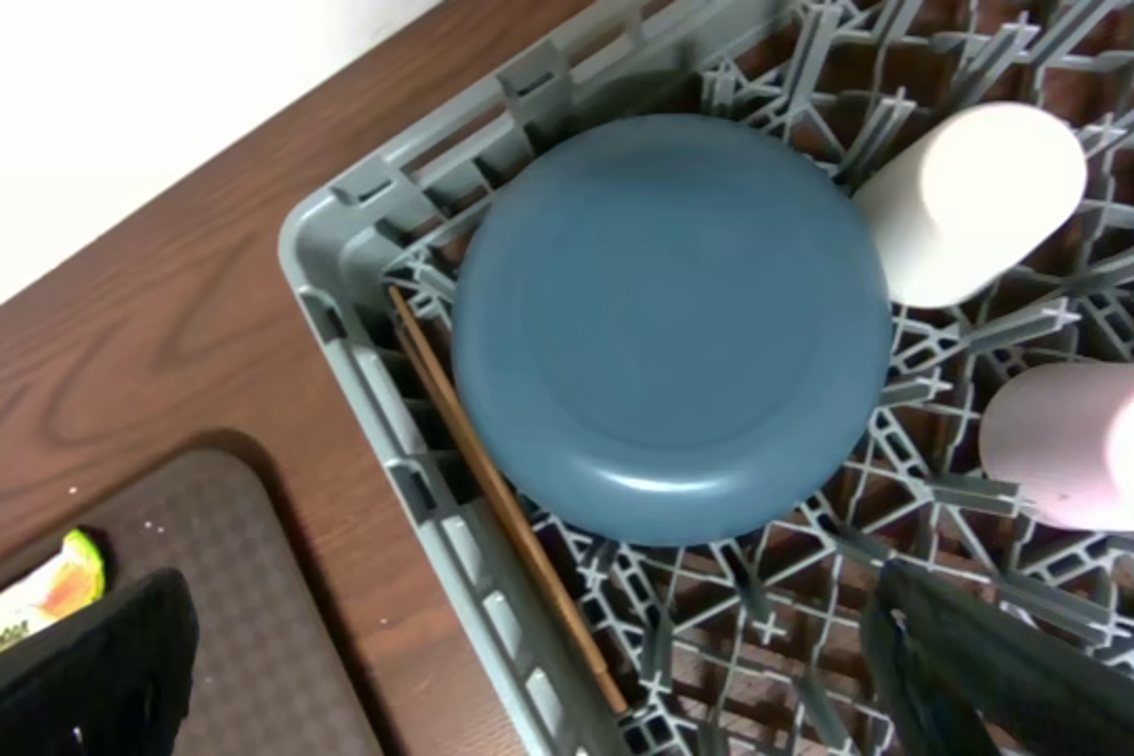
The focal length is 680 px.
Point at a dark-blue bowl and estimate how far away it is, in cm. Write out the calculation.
Position in the image: (673, 305)
Edges: (454, 330), (889, 330)
Apparent size = 889 - 454 = 435 px
Physical size ~ 17.8 cm
Distance from the camera = focal length * physical size / apparent size = 680 * 17.8 / 435 = 27.8 cm
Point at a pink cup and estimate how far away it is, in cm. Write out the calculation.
Position in the image: (1086, 437)
Edges: (1087, 364), (1087, 528)
Apparent size = 528 - 364 = 164 px
Physical size ~ 6.6 cm
Distance from the camera = focal length * physical size / apparent size = 680 * 6.6 / 164 = 27.4 cm
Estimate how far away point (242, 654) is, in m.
0.417
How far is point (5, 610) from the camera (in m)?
0.447
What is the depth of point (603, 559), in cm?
35.9
